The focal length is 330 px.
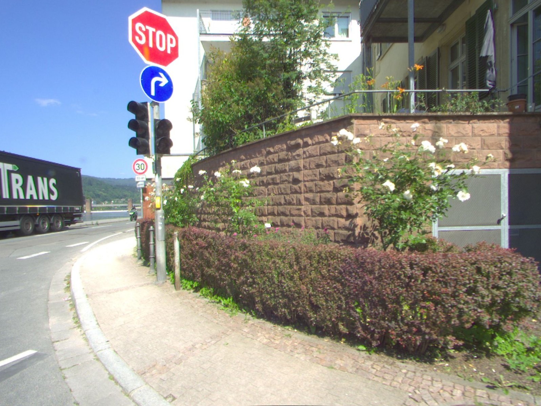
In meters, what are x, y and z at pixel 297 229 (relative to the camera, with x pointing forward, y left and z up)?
(4.57, -0.38, -0.35)

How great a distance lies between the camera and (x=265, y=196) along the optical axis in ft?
20.6

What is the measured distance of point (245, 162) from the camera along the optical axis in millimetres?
6795

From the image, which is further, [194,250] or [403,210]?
[194,250]

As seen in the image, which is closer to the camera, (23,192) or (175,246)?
(175,246)

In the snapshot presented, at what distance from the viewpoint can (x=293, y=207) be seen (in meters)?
5.56

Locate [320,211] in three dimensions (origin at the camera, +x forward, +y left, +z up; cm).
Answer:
(510, -78, -13)

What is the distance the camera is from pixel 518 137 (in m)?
4.61

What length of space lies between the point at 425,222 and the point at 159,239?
4325mm

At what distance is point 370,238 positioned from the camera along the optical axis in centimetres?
455

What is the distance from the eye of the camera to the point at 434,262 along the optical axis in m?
4.02

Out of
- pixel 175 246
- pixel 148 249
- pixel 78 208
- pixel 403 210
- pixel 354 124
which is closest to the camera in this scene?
pixel 403 210

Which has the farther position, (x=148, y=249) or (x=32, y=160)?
(x=32, y=160)

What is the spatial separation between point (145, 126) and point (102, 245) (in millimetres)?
8899

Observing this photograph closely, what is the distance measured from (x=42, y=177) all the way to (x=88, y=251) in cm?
1069

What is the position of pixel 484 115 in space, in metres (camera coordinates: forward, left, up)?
(4.57, -3.04, 1.20)

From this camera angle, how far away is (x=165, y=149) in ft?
18.5

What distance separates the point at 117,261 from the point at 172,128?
13.6 feet

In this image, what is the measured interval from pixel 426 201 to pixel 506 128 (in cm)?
242

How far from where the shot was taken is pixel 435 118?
4633 mm

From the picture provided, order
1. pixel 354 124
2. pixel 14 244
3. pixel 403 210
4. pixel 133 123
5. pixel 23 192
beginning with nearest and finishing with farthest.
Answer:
1. pixel 403 210
2. pixel 354 124
3. pixel 133 123
4. pixel 14 244
5. pixel 23 192

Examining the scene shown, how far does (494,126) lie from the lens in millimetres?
4600

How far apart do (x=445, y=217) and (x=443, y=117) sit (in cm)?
192
